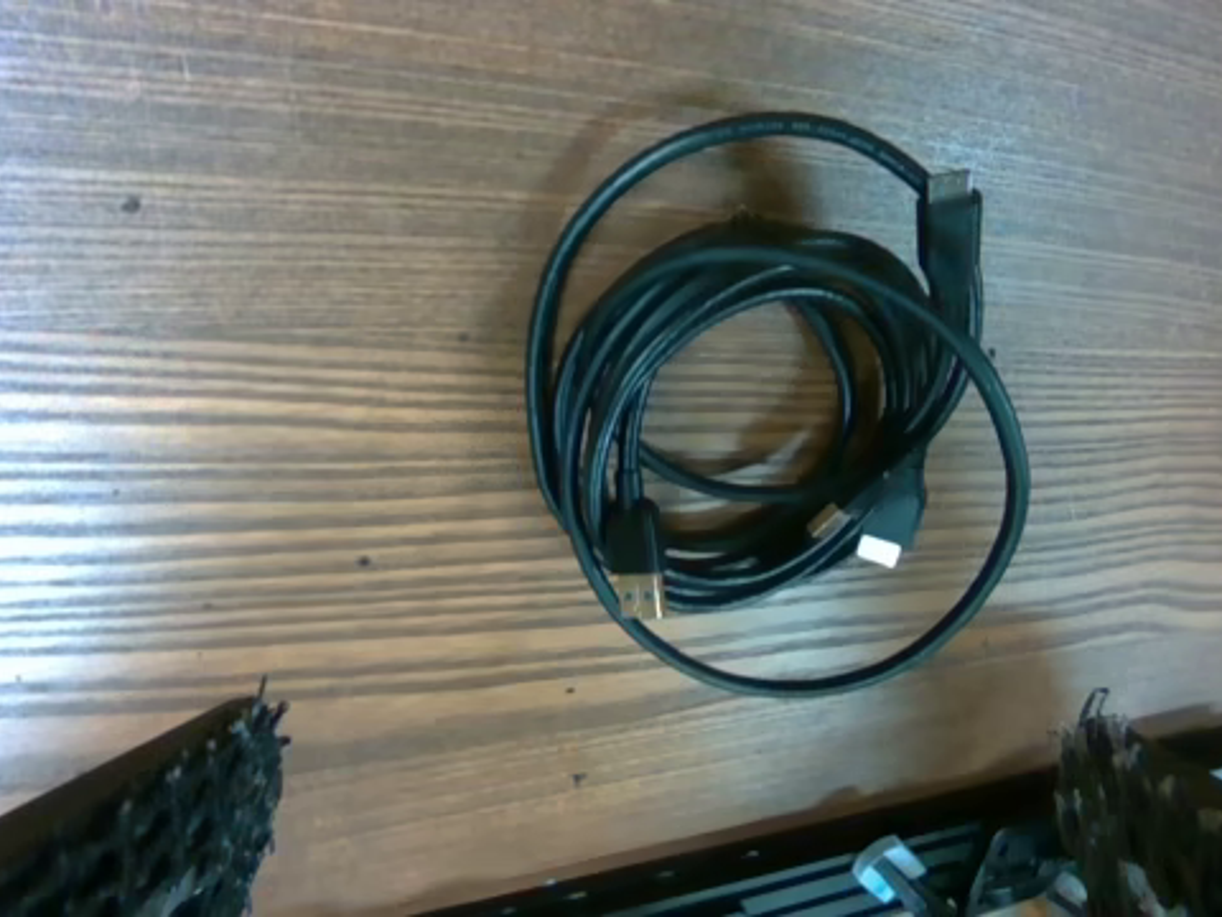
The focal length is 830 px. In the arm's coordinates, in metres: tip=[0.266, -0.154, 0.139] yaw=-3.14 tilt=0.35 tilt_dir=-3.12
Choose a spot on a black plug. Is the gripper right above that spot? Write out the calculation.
Black plug: at (953, 205)
Going straight down, the gripper lands at: (483, 350)
Error right in the image ≈ 0.111 m
Error up in the image ≈ 0.041 m
Image right, in the arm's axes = (cos(yaw), sin(yaw)) = (cos(-3.14), sin(-3.14)) = (-1.000, -0.002)
Image up, in the arm's axes = (-sin(yaw), cos(yaw)) = (0.002, -1.000)
Move = error right × image right + error up × image up = 0.111 × (-1.000, -0.002) + 0.041 × (0.002, -1.000) = (-0.111, -0.041) m
New position = tip + move = (0.266, -0.154) + (-0.111, -0.041) = (0.155, -0.195) m
Distance to move = √((-0.111)² + (-0.041)²) = 0.118 m
Lined up (within 0.02 m)? 0.118 ≥ 0.02, so no
